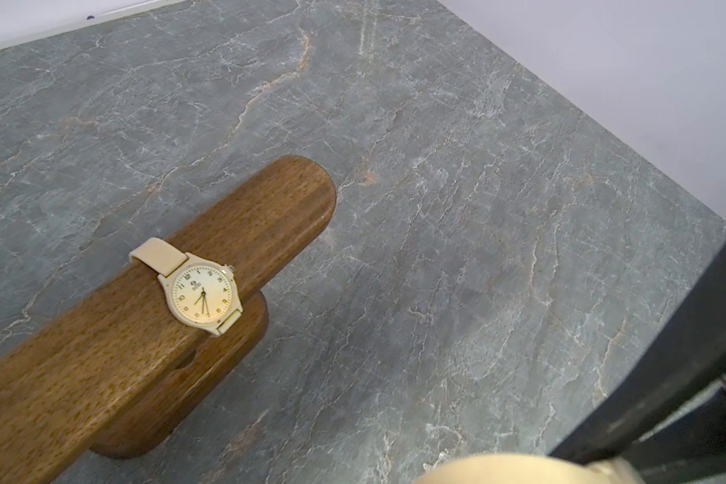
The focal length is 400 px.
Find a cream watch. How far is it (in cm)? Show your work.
Pixel: (198, 283)
Edges: (173, 313), (197, 255)
Span in the image = √((197 - 173)² + (313 - 255)²) = 63 px
Actual span ≈ 2.9 cm
Depth = focal length × actual span / span in the image = 400 × 2.9 / 63 = 18.4 cm
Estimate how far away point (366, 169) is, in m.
0.38
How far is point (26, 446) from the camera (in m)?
0.16
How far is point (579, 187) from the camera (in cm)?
44.0
